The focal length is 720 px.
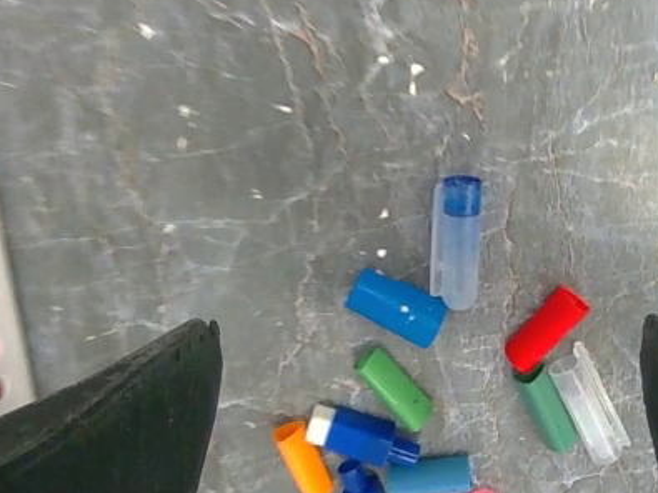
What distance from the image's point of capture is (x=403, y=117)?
0.733 feet

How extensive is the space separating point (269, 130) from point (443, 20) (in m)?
0.065

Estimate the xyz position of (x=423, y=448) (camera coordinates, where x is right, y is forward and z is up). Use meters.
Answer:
(0.035, 0.262, -0.074)

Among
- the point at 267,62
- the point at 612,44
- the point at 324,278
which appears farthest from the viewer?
the point at 324,278

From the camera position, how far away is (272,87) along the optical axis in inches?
9.03

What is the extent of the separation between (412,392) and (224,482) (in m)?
0.088

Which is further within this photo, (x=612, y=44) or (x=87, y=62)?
(x=87, y=62)

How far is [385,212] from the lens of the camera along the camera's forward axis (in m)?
0.235

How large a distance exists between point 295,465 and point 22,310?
0.113 metres

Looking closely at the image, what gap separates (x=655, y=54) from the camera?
20.0cm

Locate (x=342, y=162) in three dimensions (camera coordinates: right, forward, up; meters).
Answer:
(0.005, 0.232, 0.027)

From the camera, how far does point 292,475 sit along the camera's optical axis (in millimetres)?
277

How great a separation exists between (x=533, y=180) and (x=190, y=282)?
0.122 meters

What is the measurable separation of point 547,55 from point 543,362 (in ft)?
0.335

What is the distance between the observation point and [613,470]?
0.249m

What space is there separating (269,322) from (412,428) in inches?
2.44

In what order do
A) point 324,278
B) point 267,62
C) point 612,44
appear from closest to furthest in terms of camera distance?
point 612,44
point 267,62
point 324,278

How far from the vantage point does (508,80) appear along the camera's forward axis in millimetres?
212

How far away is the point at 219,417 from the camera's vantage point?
0.275 m

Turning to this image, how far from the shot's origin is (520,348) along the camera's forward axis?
230 millimetres

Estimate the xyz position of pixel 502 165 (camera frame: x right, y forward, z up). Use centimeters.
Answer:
(5.5, 22.1, 2.5)

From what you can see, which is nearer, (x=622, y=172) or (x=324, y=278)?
(x=622, y=172)

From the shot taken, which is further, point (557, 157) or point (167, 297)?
point (167, 297)
